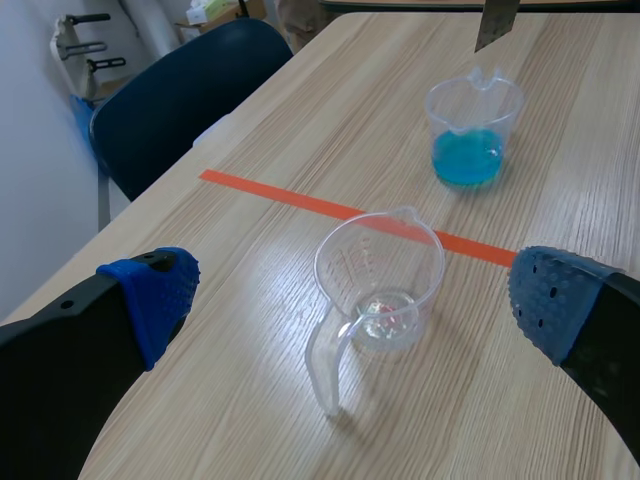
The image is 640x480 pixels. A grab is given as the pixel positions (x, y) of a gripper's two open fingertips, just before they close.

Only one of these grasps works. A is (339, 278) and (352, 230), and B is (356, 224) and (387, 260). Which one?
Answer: B

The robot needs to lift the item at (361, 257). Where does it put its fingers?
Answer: [[403, 271], [450, 246]]

